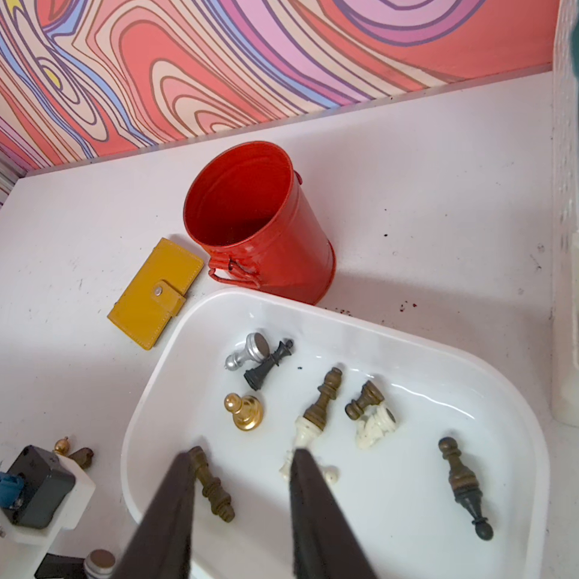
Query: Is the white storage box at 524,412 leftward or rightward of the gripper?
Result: right
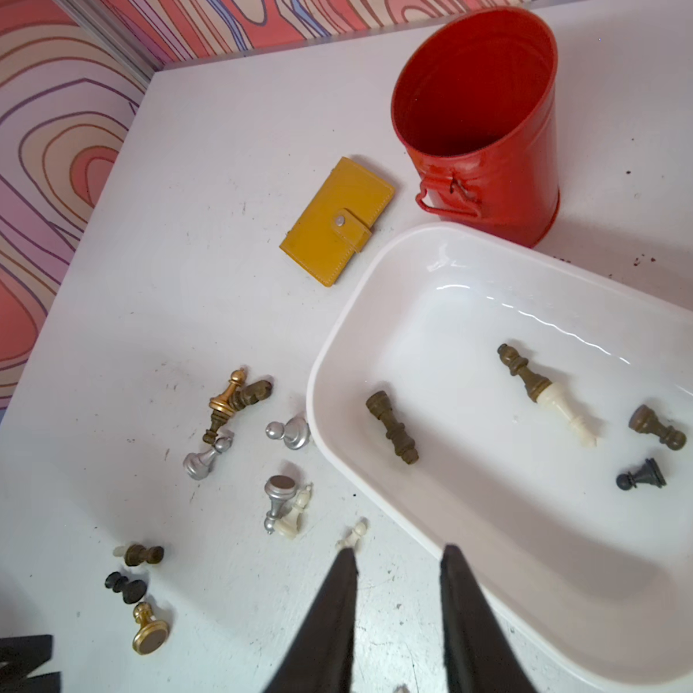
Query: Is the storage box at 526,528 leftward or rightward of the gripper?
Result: right
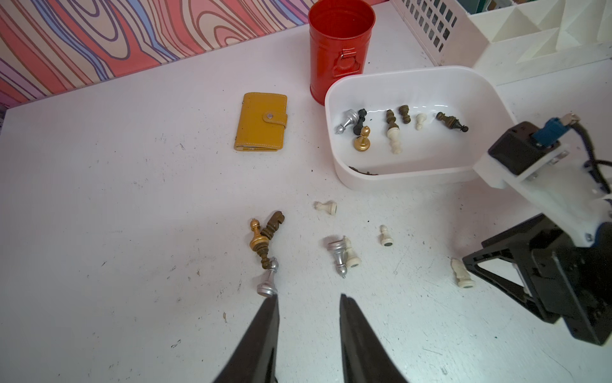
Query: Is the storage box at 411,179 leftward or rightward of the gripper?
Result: right
